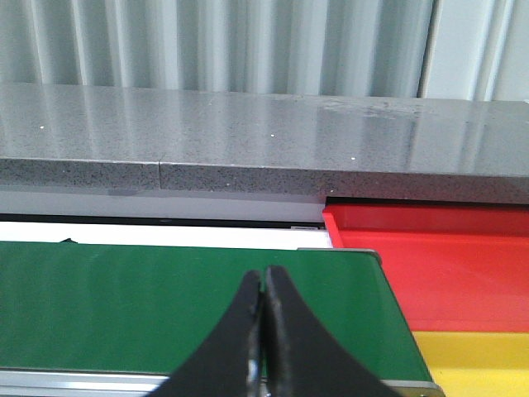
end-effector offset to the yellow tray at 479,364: 0.177 m to the right, 0.185 m down, 0.172 m forward
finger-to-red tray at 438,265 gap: 0.431 m
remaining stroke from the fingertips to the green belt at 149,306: 0.156 m
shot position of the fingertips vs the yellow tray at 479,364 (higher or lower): Higher
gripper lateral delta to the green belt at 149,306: 0.088 m to the left
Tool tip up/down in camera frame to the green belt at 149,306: Down
